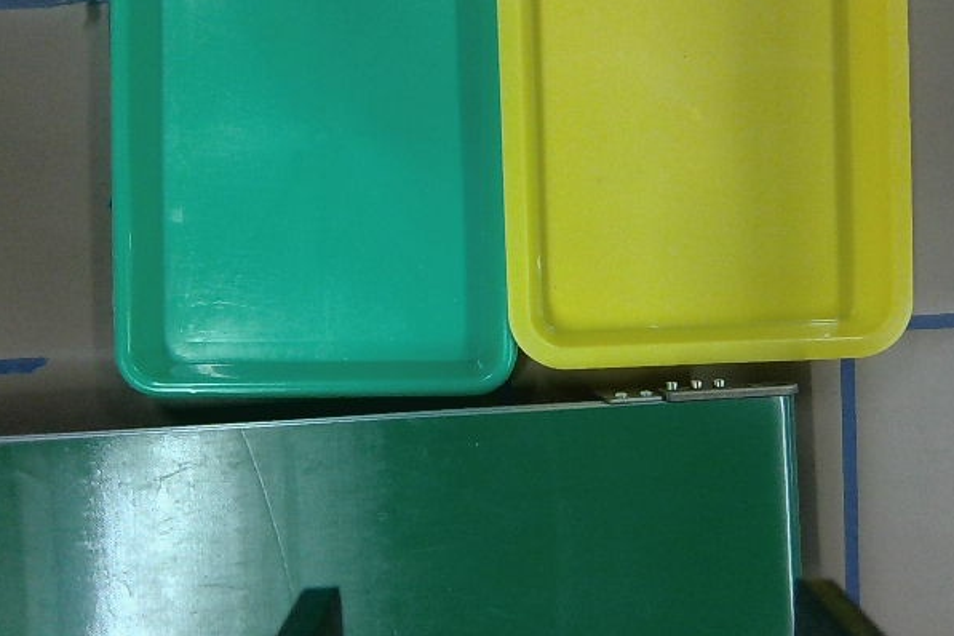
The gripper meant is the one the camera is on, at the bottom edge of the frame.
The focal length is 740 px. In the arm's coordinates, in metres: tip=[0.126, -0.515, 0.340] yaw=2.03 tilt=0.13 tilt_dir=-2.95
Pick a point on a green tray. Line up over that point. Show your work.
Green tray: at (310, 243)
Spot straight below the gripper: (515, 446)
Offset right in the image ~ -0.132 m
Offset up in the image ~ 0.130 m
Image right, in the arm's axes = (cos(yaw), sin(yaw)) = (cos(2.03), sin(2.03)) = (-0.443, 0.896)
Image up, in the arm's axes = (-sin(yaw), cos(yaw)) = (-0.896, -0.443)
Move = offset right * image right + offset up * image up = -0.132 * (-0.443, 0.896) + 0.130 * (-0.896, -0.443) = (-0.058, -0.176) m
New position = tip + move = (0.126, -0.515) + (-0.058, -0.176) = (0.068, -0.691) m
Length of the move = sqrt((-0.058)**2 + (-0.176)**2) = 0.185 m
Lined up already (within 0.02 m)? 0.185 >= 0.02, so no
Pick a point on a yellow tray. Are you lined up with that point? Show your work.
Yellow tray: at (705, 101)
Spot straight below the gripper: (515, 446)
Offset right in the image ~ 0.136 m
Offset up in the image ~ 0.224 m
Image right, in the arm's axes = (cos(yaw), sin(yaw)) = (cos(2.03), sin(2.03)) = (-0.443, 0.896)
Image up, in the arm's axes = (-sin(yaw), cos(yaw)) = (-0.896, -0.443)
Move = offset right * image right + offset up * image up = 0.136 * (-0.443, 0.896) + 0.224 * (-0.896, -0.443) = (-0.261, 0.023) m
New position = tip + move = (0.126, -0.515) + (-0.261, 0.023) = (-0.135, -0.492) m
Length of the move = sqrt((-0.261)**2 + 0.023**2) = 0.262 m
Lined up (within 0.02 m)? 0.262 >= 0.02, so no
